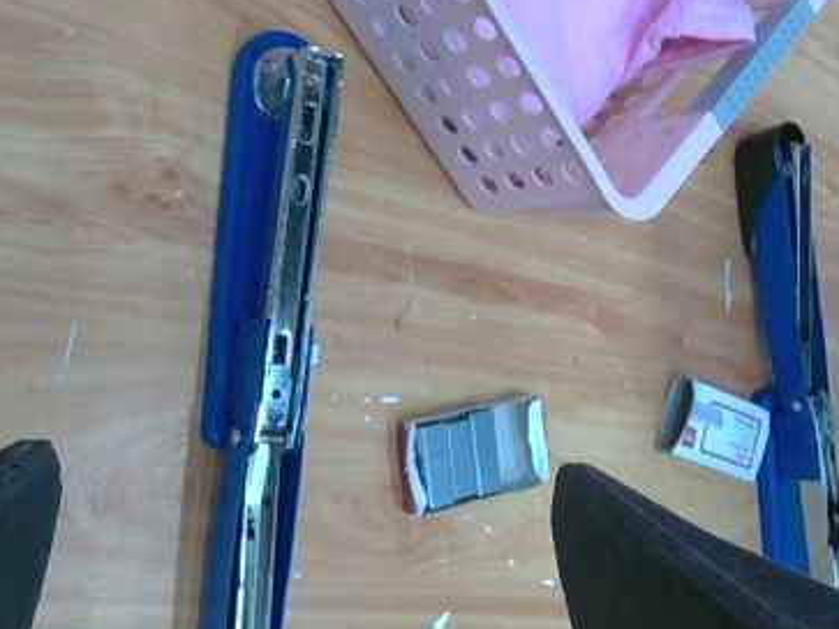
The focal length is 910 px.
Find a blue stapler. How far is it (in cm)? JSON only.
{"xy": [283, 79], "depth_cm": 32.1}
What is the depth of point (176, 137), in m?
0.319
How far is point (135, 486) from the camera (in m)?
0.317
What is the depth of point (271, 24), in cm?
33.6
